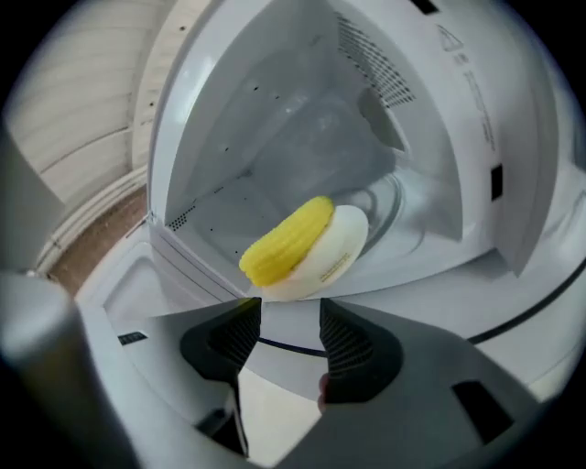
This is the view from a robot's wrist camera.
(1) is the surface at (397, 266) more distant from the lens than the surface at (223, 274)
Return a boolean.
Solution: false
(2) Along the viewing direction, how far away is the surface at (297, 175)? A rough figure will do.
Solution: Roughly 331 millimeters.
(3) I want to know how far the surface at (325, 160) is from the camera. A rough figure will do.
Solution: Maybe 288 millimeters.
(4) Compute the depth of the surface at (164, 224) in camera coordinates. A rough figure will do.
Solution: 168 millimeters or so.
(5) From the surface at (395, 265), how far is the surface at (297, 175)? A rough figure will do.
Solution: My estimate is 294 millimeters.
